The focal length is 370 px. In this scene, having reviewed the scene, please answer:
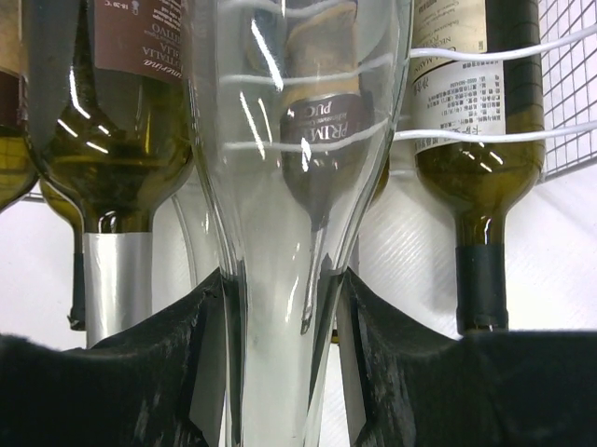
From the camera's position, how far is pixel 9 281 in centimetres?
34.9

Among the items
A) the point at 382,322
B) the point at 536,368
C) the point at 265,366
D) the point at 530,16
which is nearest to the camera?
the point at 536,368

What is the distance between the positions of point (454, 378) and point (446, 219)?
0.248 metres

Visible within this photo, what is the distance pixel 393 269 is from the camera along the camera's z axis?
279mm

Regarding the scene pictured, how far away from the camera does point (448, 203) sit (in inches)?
9.04

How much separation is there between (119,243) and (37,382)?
129 millimetres

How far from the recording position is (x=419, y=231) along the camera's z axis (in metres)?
0.277

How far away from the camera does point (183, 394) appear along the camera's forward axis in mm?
79

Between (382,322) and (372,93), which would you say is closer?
(382,322)

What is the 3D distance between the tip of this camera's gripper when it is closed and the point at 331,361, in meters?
0.162

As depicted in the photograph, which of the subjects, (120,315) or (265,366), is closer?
(265,366)

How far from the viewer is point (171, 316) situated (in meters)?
0.094

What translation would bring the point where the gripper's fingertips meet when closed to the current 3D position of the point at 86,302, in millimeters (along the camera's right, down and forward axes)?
(-90, 15, 14)

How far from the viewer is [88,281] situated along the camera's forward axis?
0.161 m

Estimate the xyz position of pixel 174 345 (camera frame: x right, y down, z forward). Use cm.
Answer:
(-2.6, 2.5, 7.6)

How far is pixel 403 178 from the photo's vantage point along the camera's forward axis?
282 mm

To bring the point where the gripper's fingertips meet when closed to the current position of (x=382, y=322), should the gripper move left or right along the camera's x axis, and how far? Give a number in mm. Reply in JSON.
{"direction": "right", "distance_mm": 26}

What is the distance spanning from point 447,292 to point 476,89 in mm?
145

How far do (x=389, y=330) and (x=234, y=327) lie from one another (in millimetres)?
58

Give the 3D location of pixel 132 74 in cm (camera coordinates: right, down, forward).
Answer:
(-6.6, -5.9, 14.2)

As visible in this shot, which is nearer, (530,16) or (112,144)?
(112,144)

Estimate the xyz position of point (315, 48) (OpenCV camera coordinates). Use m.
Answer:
(0.005, -0.065, 0.133)

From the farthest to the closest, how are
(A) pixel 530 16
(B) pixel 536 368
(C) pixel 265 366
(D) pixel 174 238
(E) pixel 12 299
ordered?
(E) pixel 12 299 → (D) pixel 174 238 → (A) pixel 530 16 → (C) pixel 265 366 → (B) pixel 536 368

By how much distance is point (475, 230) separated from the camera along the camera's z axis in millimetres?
221

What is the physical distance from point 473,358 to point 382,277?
24.6 centimetres

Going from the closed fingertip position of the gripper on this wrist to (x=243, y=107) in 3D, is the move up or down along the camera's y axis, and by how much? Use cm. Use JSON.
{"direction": "up", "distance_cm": 6.4}
